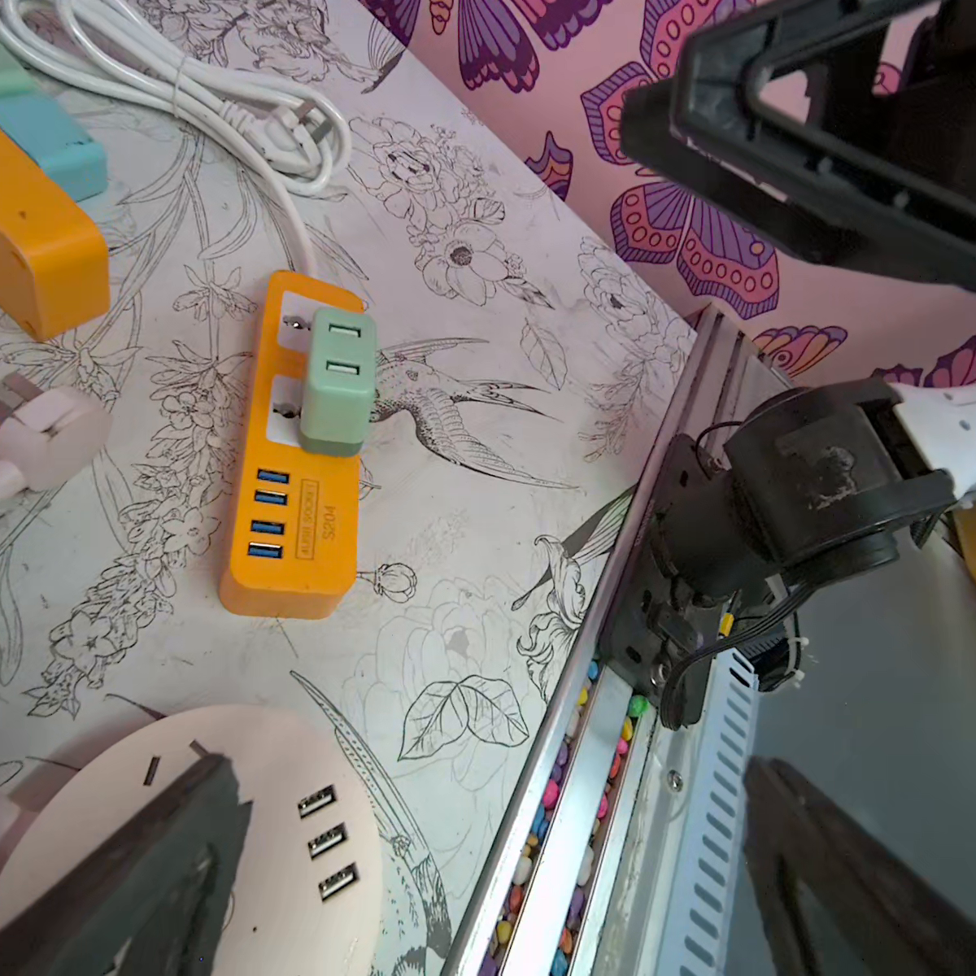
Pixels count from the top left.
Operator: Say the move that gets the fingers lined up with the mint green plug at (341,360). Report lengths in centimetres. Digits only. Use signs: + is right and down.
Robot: (-6.4, -2.7)
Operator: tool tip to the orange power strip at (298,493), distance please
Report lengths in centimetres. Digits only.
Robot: 16.7
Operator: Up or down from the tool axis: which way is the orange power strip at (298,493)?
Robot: down
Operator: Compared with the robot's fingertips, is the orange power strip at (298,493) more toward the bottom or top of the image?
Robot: top
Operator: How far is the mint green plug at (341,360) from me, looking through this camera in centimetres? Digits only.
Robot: 22.4
